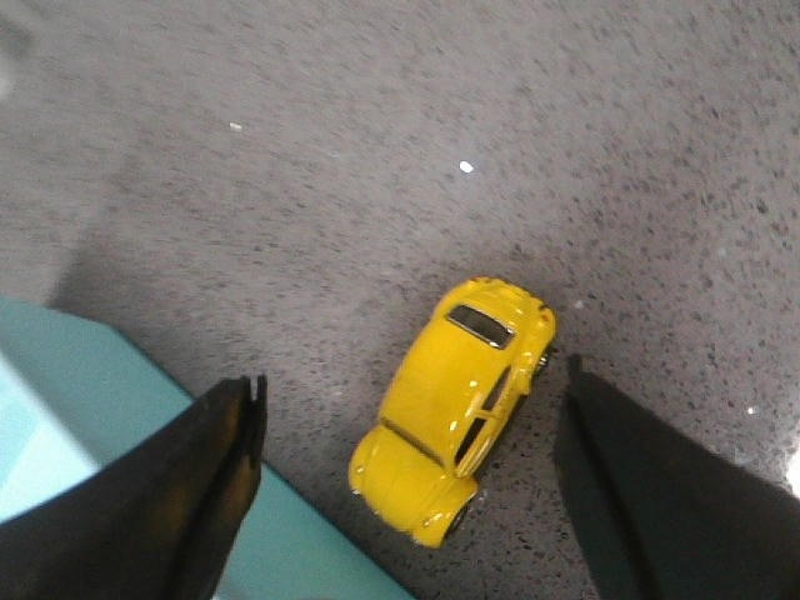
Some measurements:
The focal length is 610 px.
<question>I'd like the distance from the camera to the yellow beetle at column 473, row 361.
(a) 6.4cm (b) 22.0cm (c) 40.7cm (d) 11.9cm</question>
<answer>(b) 22.0cm</answer>
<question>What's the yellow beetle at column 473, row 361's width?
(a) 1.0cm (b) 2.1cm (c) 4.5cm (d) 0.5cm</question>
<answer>(c) 4.5cm</answer>
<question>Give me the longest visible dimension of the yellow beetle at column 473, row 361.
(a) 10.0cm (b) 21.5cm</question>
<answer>(a) 10.0cm</answer>
